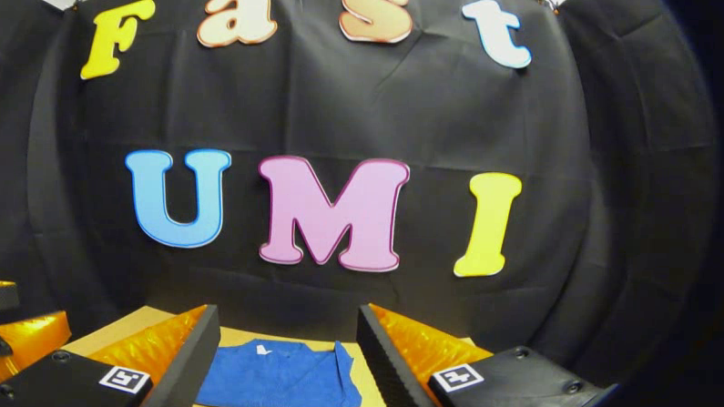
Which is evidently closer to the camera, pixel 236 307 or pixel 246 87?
pixel 246 87

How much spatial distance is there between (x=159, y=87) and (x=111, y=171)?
0.34m

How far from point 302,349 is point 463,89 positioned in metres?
0.87

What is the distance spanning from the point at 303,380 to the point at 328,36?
943mm

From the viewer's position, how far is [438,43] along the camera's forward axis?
1.998 feet

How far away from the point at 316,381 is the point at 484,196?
642 mm

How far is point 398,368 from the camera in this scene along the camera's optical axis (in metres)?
0.09

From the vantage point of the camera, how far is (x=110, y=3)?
46.7 cm

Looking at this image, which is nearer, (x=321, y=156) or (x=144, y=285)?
(x=321, y=156)

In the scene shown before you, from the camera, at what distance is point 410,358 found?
0.327 ft

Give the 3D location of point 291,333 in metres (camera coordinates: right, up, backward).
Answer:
(-0.186, -0.459, -0.799)

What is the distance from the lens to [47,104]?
48.2 centimetres

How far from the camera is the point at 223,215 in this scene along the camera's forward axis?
688 mm

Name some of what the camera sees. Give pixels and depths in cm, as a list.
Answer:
- garment (281, 378): 58.2 cm

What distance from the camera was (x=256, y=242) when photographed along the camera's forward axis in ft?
2.33

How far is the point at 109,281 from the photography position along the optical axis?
737 millimetres

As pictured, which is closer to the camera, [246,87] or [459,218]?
[246,87]

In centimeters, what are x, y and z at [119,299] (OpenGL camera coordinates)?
(-86.3, -45.0, -75.9)
